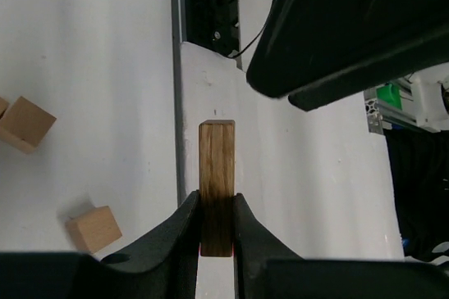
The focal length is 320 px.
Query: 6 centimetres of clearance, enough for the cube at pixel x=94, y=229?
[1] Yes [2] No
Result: 1
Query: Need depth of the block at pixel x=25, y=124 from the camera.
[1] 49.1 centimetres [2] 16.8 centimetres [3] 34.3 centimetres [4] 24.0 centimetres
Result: 4
